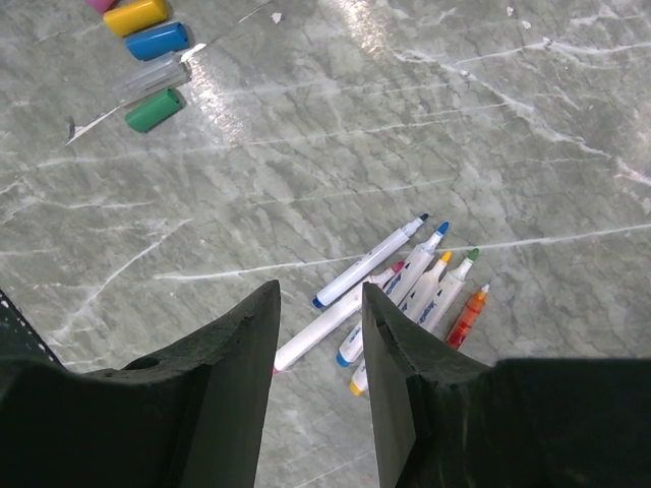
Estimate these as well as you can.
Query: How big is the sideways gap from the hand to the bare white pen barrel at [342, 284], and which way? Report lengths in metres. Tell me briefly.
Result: I'd say 0.010 m right.
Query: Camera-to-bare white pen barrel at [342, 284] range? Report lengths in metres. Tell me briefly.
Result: Approximately 0.243 m.
